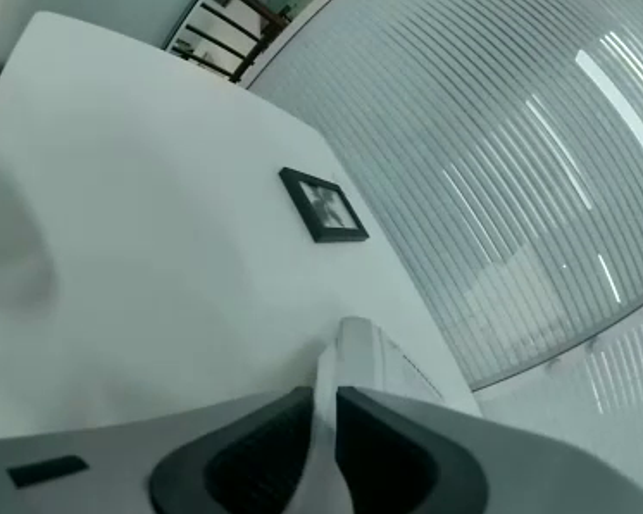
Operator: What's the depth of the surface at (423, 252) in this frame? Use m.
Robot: 0.532 m
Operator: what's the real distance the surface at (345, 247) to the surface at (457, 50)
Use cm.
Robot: 52.3 cm
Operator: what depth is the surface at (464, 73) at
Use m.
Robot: 0.450 m
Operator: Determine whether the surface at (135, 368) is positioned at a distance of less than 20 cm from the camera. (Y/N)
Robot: Y
